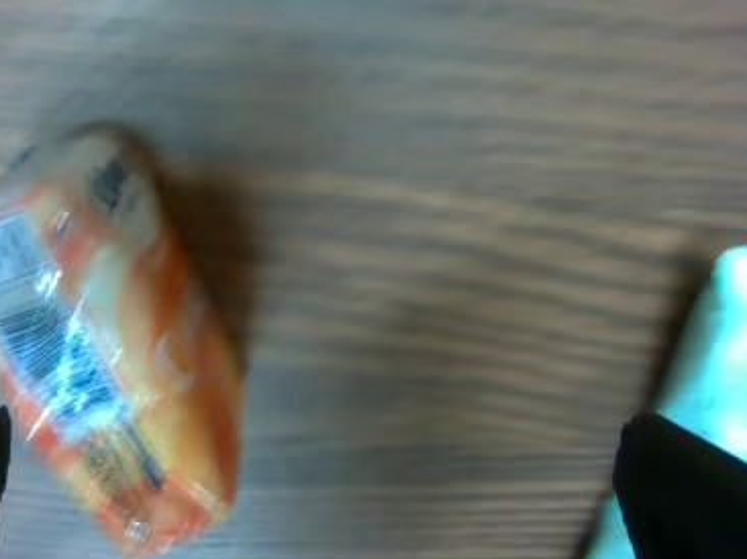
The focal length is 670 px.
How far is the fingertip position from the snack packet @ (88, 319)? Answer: Approx. 4.4 cm
